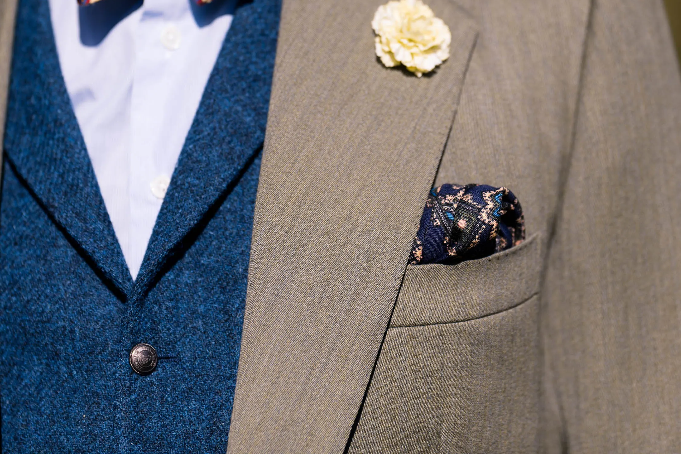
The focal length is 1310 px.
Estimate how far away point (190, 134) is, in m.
0.762
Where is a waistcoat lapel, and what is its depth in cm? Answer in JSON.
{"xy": [56, 134], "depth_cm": 77.6}
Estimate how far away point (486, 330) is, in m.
0.721
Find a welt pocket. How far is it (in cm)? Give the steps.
Pixel: (470, 285)
Endpoints: (394, 310), (542, 263)
Size in the image = sqrt((542 - 394)^2 + (310 - 263)^2) = 155 px
Actual size: about 8.5 cm
Depth = focal length * actual size / size in the image = 1310 * 8.5 / 155 = 71.8 cm
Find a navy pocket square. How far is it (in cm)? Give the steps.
Pixel: (467, 224)
Endpoints: (413, 240), (520, 208)
Size in the image = sqrt((520 - 413)^2 + (240 - 208)^2) = 112 px
Actual size: about 6.2 cm
Depth = focal length * actual size / size in the image = 1310 * 6.2 / 112 = 72.5 cm
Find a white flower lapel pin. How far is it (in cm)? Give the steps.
Pixel: (410, 36)
Endpoints: (377, 9), (442, 61)
Size in the image = sqrt((442 - 377)^2 + (61 - 9)^2) = 83 px
Actual size: about 4.8 cm
Depth = focal length * actual size / size in the image = 1310 * 4.8 / 83 = 75.8 cm
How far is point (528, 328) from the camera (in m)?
0.739
